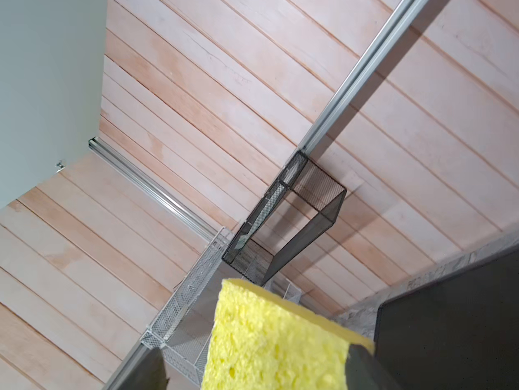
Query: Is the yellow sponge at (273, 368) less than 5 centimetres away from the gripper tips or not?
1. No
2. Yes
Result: 2
